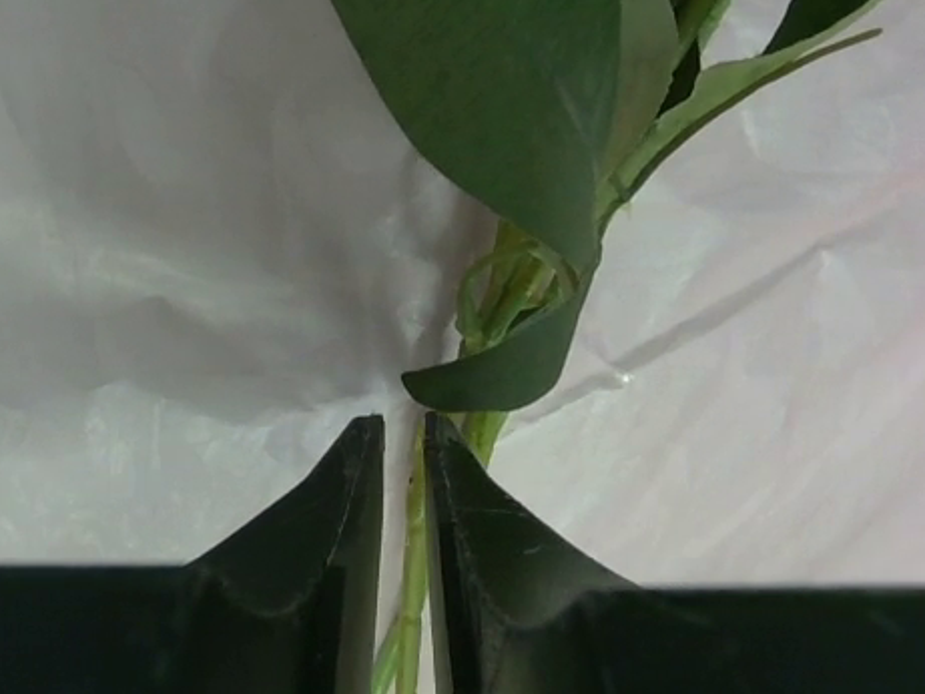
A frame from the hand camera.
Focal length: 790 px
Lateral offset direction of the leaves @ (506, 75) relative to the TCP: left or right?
right

